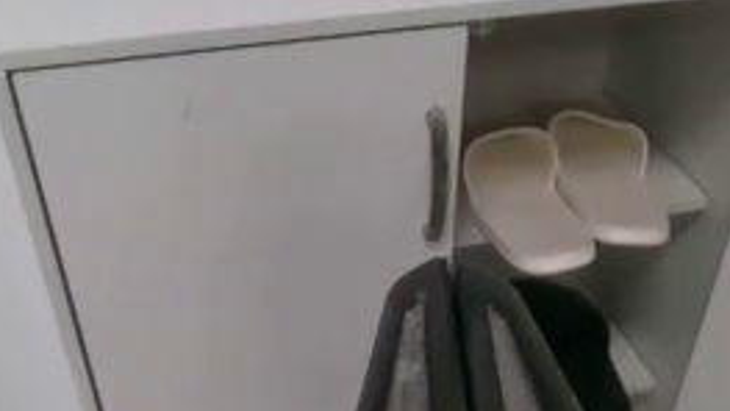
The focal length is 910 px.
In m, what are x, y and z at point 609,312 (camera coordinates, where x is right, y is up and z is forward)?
(0.246, -0.107, 0.899)

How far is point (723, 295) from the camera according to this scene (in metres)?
0.68

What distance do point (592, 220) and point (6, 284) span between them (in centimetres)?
52.1

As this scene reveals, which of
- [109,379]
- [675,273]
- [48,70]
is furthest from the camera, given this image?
[675,273]

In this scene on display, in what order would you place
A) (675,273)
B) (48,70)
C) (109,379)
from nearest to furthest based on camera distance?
(48,70), (109,379), (675,273)

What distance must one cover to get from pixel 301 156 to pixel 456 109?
3.59 inches

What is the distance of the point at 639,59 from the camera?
0.80 m

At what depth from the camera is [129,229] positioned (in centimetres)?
49.9

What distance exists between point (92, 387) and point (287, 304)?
0.425 feet

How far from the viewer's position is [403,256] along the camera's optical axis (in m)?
0.57

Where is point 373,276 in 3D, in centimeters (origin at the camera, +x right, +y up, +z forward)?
(0.6, -4.5, 57.0)

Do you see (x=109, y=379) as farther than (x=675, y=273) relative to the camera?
No

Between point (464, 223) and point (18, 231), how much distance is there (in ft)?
1.29

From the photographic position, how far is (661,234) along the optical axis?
64.4 centimetres

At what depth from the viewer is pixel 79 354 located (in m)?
0.53

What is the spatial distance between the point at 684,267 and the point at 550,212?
16.1 cm

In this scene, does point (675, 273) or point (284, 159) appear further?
point (675, 273)

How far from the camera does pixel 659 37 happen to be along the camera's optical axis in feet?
2.51

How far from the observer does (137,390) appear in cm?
56.4

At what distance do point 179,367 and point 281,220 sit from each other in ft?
0.40

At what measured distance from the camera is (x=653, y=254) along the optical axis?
798 millimetres

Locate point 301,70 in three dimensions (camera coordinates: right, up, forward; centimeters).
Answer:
(-3.2, 6.8, 48.1)
